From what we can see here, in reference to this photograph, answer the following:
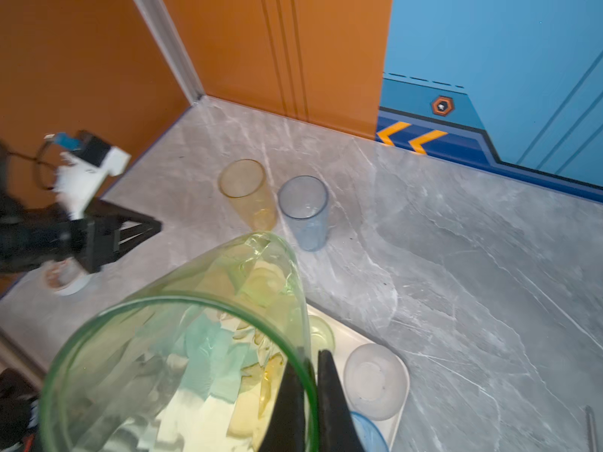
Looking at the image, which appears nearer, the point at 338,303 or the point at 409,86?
the point at 338,303

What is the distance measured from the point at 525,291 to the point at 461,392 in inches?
7.95

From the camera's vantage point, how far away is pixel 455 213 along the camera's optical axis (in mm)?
512

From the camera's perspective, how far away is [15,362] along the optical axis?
50.0 cm

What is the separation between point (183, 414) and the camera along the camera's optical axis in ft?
0.40

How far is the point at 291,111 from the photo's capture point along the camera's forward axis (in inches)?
28.97

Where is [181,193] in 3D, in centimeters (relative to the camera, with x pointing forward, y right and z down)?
(64.7, -29.6, -7.6)

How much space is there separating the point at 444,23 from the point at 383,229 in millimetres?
356

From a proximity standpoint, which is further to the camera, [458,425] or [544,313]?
[544,313]

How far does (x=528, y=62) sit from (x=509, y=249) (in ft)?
1.00

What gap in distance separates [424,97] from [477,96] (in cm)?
9.8

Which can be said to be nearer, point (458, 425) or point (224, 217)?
point (458, 425)

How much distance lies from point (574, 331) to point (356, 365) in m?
0.35

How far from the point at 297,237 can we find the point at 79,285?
46.4cm

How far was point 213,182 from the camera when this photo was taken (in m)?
0.65

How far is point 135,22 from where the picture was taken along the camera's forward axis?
66.1 cm

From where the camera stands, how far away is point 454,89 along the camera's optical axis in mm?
480

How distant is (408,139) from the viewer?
616mm

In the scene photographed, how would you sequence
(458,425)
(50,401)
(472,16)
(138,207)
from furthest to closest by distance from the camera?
(138,207) > (472,16) > (458,425) > (50,401)

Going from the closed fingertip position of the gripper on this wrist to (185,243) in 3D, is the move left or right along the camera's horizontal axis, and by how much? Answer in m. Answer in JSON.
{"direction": "left", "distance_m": 0.256}

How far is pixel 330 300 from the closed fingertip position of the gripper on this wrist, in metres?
0.38

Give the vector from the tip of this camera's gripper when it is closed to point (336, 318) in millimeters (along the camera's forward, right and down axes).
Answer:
(355, 58, 105)

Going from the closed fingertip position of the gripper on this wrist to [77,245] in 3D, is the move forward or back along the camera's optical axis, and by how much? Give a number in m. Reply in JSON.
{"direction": "forward", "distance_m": 0.216}

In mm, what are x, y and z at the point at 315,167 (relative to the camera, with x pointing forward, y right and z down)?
(626, 36, -138)

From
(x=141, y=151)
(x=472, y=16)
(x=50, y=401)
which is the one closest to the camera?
(x=50, y=401)

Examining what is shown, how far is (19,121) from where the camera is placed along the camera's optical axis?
1.806 ft

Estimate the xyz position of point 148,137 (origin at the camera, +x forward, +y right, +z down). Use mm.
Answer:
(789, -458, -252)
